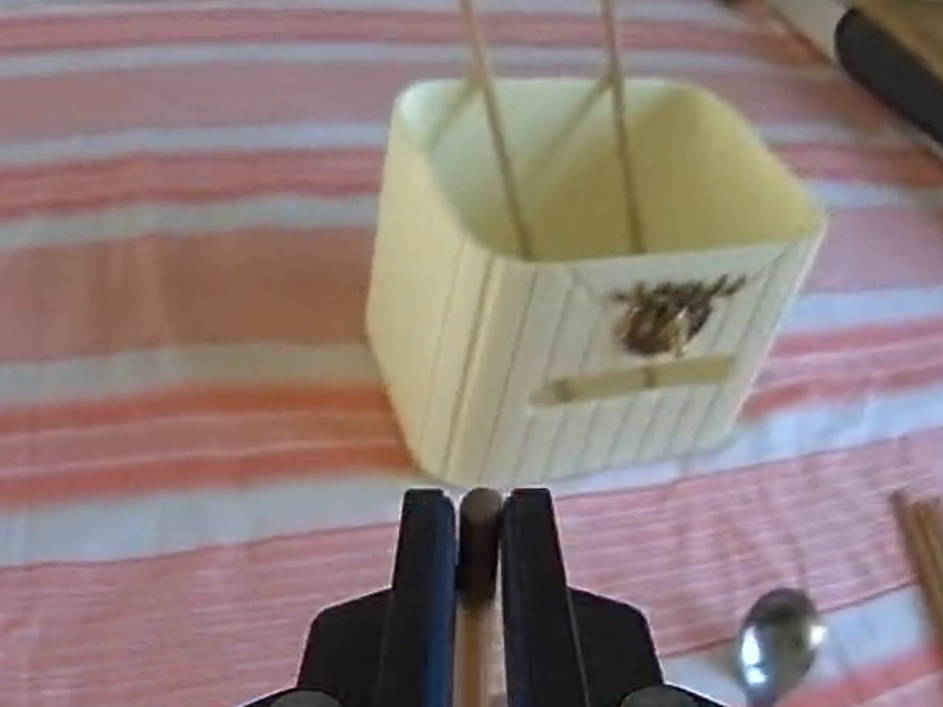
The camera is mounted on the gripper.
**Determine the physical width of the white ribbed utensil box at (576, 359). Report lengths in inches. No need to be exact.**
Approx. 7 in.

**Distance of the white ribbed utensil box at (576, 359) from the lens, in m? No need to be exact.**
Approx. 0.37 m.

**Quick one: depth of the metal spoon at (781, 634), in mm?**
Approx. 351 mm.

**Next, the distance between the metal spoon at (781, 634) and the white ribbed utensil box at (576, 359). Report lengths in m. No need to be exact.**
Approx. 0.14 m.

